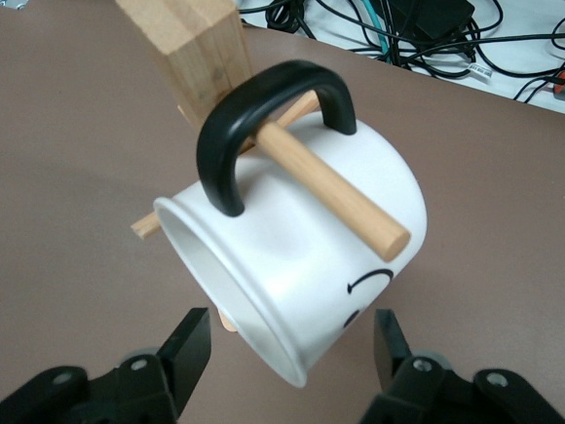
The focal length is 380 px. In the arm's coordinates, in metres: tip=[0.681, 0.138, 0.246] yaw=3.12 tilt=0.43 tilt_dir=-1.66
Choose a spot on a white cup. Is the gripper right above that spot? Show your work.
White cup: at (286, 272)
Where the gripper would land: (291, 337)
Gap right in the image ≈ 0.001 m
Gap up in the image ≈ 0.021 m
Image right, in the arm's axes = (cos(yaw), sin(yaw)) = (cos(3.12), sin(3.12)) = (-1.000, 0.022)
Image up, in the arm's axes = (-sin(yaw), cos(yaw)) = (-0.022, -1.000)
Move = gap right × image right + gap up × image up = 0.001 × (-1.000, 0.022) + 0.021 × (-0.022, -1.000) = (-0.001, -0.021) m
Goal = tip + move = (0.681, 0.138) + (-0.001, -0.021) = (0.680, 0.117) m
Length of the move = √((-0.001)² + (-0.021)²) = 0.021 m
Lined up (within 0.02 m)? 0.021 ≥ 0.02, so no
